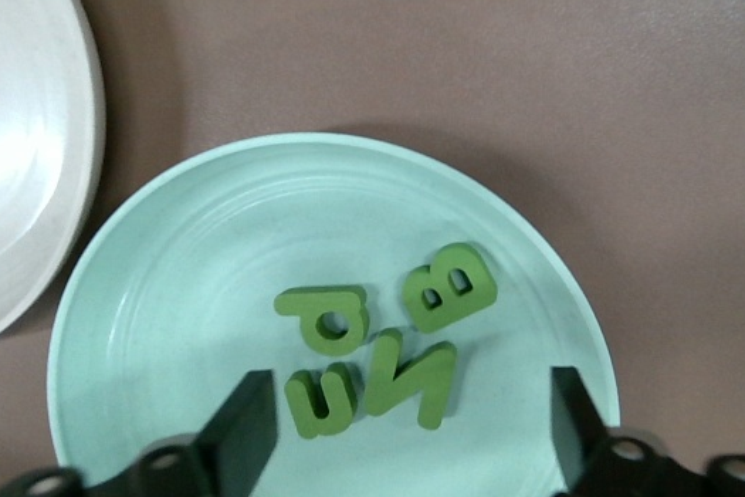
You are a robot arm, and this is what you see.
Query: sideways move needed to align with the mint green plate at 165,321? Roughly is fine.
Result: It's 10 cm left.
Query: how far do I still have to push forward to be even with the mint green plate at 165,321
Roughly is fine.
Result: Approximately 5 cm.
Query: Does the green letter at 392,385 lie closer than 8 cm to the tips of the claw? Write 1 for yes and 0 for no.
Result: 1
